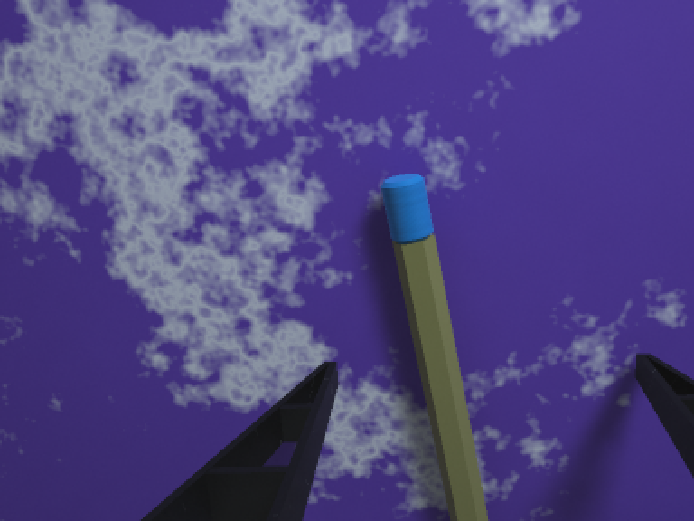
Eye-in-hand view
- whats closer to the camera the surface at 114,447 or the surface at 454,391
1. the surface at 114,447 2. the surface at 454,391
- 2
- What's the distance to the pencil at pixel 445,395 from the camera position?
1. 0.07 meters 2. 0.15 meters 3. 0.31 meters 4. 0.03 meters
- 2
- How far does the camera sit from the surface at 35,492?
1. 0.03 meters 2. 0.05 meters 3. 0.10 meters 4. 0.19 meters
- 4
